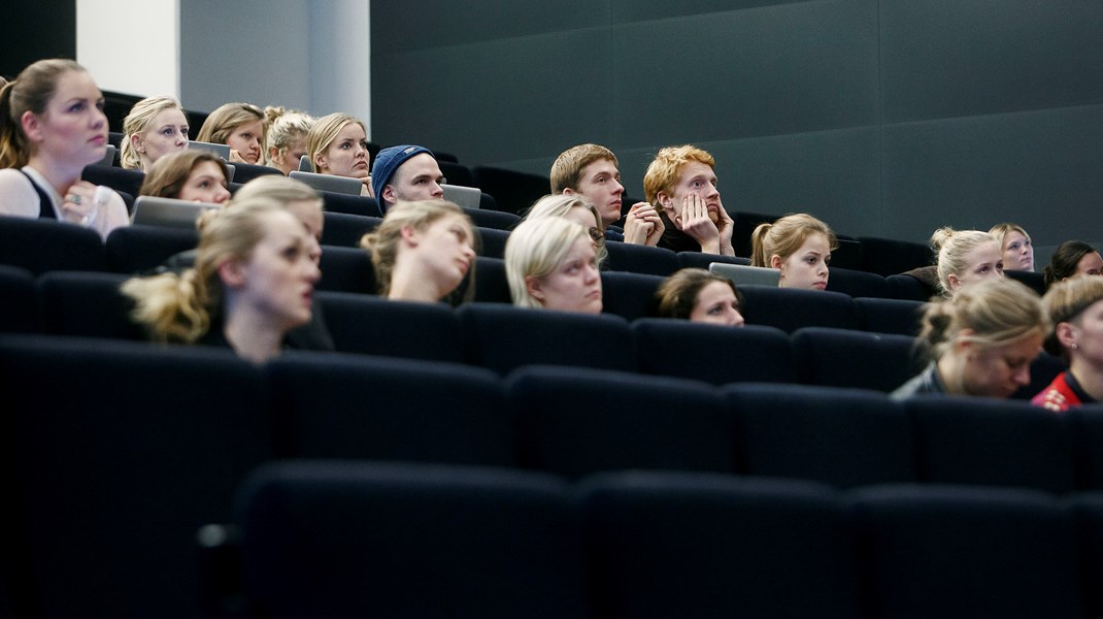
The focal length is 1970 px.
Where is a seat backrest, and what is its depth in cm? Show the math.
Position in the image: (408, 542)
Edges: (242, 532), (583, 552)
Size in pixels = √((583 - 242)² + (552 - 532)²) = 342 px
Real size ≈ 59.1 cm
Distance = focal length · real size / size in pixels = 1970 · 59.1 / 342 = 340.4 cm
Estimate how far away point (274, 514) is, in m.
3.323
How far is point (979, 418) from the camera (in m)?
4.547
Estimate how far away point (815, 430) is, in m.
4.374
